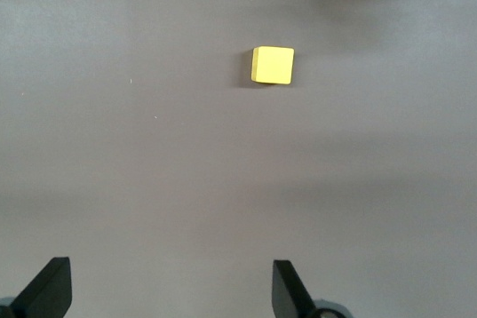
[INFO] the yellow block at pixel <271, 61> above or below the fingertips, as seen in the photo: above
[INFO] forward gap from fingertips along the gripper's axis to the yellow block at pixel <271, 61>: 33 centimetres
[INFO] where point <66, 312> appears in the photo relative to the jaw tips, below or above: below
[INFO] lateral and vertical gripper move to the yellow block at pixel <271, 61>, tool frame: 12 centimetres right; 14 centimetres up
